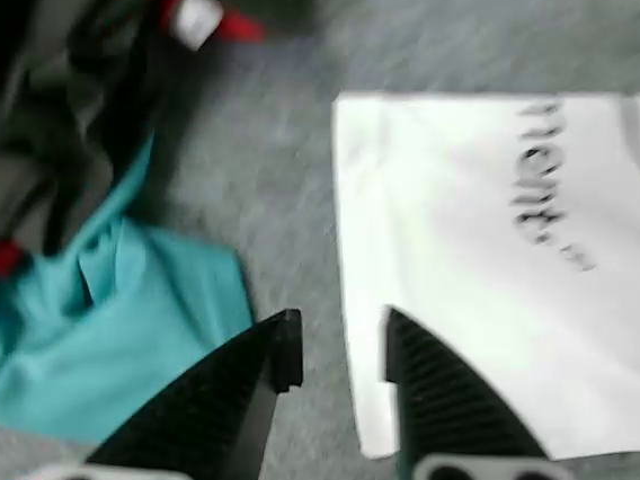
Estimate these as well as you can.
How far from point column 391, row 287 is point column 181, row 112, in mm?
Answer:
107 millimetres
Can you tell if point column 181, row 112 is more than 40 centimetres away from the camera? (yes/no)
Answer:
no
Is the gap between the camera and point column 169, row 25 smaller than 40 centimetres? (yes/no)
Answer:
yes
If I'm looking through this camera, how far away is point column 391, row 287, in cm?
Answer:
20.5 centimetres
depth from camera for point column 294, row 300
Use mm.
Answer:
207 millimetres
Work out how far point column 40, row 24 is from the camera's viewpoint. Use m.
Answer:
0.160 metres
